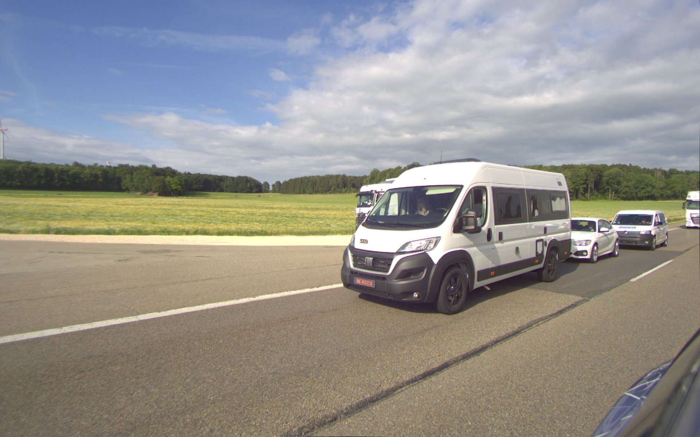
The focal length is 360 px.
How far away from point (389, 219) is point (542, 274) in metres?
4.27

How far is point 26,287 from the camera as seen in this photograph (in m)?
7.22

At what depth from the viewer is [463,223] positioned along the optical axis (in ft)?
19.9

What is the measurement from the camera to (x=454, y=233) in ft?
18.2

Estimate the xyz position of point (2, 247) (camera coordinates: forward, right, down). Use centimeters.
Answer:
(1499, -1420, 133)

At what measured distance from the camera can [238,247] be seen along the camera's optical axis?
15.6 metres

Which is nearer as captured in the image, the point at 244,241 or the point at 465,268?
the point at 465,268

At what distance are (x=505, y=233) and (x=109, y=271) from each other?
940 cm

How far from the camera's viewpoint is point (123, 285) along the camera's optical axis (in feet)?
24.5

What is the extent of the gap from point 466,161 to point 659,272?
7052 mm

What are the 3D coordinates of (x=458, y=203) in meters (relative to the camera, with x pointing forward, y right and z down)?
(5.72, 1.78, -0.17)

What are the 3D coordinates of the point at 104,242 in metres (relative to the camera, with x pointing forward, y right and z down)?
(17.81, -11.86, 1.33)

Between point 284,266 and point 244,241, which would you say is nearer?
point 284,266

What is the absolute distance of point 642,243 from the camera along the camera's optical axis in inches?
614

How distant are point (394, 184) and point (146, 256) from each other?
9.47m

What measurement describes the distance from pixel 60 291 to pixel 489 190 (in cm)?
807

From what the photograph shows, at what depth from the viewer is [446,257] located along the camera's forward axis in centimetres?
528

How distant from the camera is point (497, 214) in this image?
6.33 metres

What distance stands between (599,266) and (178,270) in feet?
38.0

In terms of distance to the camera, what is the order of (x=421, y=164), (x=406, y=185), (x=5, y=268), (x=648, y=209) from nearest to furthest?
(x=406, y=185) → (x=421, y=164) → (x=5, y=268) → (x=648, y=209)

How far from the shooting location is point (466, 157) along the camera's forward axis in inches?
270

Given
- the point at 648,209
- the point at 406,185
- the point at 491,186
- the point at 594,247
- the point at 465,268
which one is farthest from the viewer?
the point at 648,209

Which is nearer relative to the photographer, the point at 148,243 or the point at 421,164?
the point at 421,164
